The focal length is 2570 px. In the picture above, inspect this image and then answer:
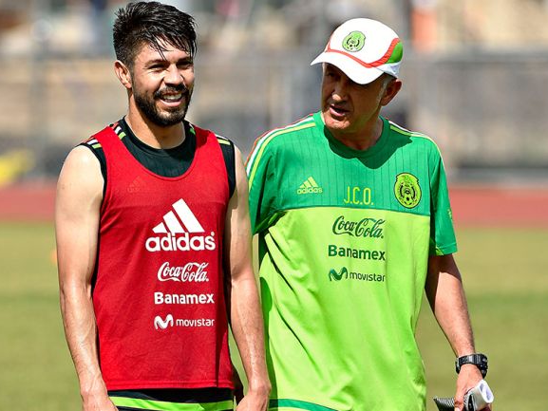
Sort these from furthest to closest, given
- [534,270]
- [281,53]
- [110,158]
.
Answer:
[281,53]
[534,270]
[110,158]

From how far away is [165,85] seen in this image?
28.4 feet

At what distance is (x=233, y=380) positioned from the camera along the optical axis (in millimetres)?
9023

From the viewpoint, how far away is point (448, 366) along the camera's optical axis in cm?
2106

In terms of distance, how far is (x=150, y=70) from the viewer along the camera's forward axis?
8.69 m

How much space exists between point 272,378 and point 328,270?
46 centimetres

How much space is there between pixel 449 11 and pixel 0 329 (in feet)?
129

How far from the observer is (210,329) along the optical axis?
347 inches

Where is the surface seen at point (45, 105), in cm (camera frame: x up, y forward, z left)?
(215, 5553, 494)

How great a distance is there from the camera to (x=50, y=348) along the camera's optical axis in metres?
22.9

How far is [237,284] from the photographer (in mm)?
9031

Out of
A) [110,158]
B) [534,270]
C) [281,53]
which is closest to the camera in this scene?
[110,158]

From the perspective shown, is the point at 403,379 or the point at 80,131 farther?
the point at 80,131

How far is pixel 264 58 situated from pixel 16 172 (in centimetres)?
580

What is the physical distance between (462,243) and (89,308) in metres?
31.3

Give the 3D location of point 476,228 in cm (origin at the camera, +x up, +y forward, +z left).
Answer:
(-40, 4487, -352)

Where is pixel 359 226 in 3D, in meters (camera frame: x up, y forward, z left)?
(-0.08, 9.60, -0.32)

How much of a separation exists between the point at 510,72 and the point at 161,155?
152 ft

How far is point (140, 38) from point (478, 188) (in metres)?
45.4

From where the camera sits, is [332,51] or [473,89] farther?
[473,89]

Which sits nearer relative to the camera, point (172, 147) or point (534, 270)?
point (172, 147)

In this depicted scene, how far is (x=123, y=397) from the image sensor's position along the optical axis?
28.3 ft

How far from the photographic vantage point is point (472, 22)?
6429cm
